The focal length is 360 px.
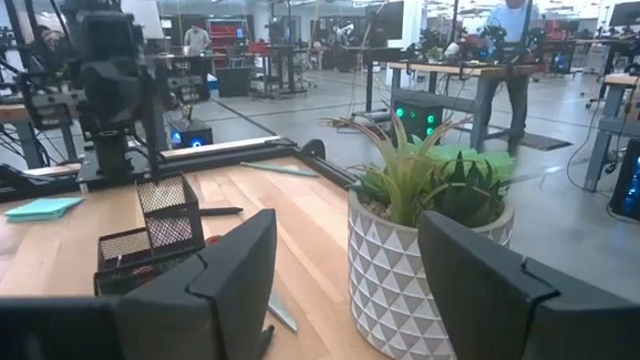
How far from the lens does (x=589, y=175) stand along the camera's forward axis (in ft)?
8.18

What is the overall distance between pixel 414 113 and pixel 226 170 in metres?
3.10

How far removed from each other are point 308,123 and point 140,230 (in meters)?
3.41

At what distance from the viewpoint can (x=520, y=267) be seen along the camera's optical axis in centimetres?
6.9

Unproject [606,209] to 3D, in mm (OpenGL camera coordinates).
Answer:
(1822, -190, -2281)

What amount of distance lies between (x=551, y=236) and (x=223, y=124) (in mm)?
3063

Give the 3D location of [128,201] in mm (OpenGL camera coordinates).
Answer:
(-322, -35, -594)

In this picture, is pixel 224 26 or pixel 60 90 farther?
pixel 224 26

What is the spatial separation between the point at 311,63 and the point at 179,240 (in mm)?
4767

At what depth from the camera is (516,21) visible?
122.39 inches

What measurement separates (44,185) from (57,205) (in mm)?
88

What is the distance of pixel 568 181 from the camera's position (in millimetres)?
2722

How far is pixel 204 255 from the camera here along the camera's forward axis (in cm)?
7.5

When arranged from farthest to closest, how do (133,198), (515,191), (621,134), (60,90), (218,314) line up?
(515,191), (621,134), (133,198), (60,90), (218,314)

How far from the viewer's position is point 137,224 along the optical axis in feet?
1.70

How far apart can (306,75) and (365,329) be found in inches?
195.51

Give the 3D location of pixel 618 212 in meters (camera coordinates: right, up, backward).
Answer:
(1.864, -0.200, -2.239)

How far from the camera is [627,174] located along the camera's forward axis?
2.17 m

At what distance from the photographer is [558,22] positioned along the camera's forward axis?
13.991 feet

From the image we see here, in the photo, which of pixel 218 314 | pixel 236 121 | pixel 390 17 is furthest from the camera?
pixel 236 121

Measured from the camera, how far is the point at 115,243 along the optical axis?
17.24 inches

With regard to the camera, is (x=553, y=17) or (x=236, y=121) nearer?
(x=236, y=121)
